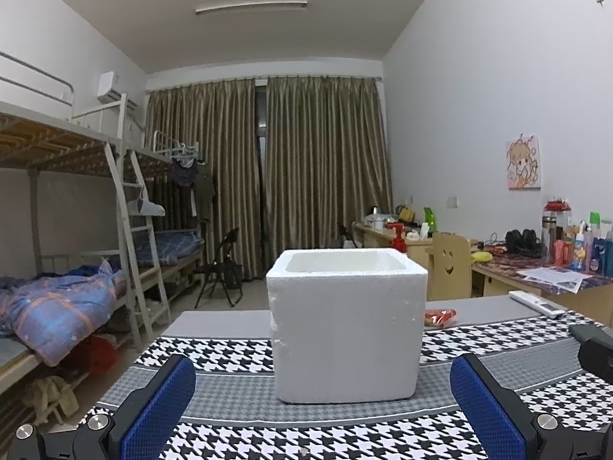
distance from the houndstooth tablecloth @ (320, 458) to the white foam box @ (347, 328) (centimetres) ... 14.1
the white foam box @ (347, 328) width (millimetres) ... 168
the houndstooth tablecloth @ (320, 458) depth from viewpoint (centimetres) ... 25.5
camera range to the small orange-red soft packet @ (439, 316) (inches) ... 22.1
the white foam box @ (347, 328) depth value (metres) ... 0.326
